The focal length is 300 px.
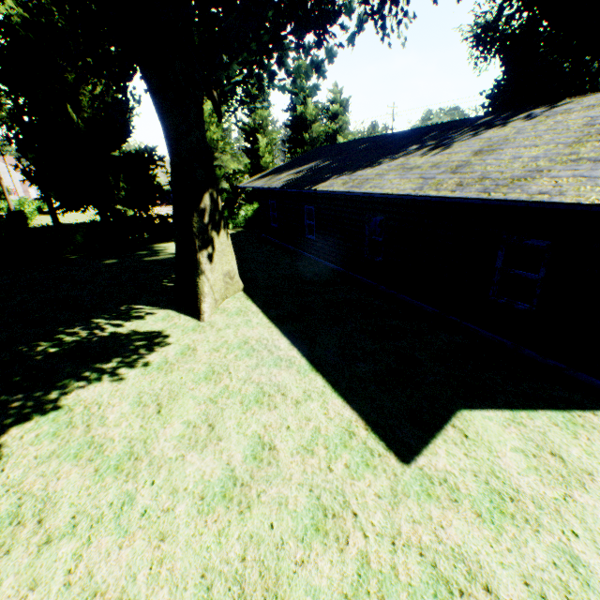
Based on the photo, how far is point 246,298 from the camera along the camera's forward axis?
441 inches

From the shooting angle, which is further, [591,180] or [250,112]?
[250,112]

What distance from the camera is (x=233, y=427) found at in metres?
5.48

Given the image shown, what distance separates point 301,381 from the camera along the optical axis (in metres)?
6.61

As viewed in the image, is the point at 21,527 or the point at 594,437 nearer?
the point at 21,527

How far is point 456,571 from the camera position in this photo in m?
3.39

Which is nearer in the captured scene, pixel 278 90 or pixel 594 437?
pixel 594 437

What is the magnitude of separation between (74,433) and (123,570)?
2.97 meters

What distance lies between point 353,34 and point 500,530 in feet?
54.9

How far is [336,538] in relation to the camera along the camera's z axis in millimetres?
3752

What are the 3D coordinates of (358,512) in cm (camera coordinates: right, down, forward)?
(79, 285, 402)

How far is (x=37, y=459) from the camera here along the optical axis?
506 cm

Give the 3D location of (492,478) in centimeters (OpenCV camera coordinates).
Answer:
(280, 259, 436)

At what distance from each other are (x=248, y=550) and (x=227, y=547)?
0.92 ft

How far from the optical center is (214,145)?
2392 centimetres

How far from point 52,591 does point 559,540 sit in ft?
19.5

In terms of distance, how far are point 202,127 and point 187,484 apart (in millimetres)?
9724

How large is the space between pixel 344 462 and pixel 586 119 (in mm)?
9643

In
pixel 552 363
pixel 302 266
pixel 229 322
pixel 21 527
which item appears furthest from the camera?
pixel 302 266

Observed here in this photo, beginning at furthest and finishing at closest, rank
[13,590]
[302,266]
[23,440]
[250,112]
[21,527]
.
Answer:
[250,112], [302,266], [23,440], [21,527], [13,590]

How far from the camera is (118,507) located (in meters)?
4.25

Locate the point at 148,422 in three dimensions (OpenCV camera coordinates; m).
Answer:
(-2.89, 2.33, 5.72)

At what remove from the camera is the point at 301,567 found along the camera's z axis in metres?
3.49
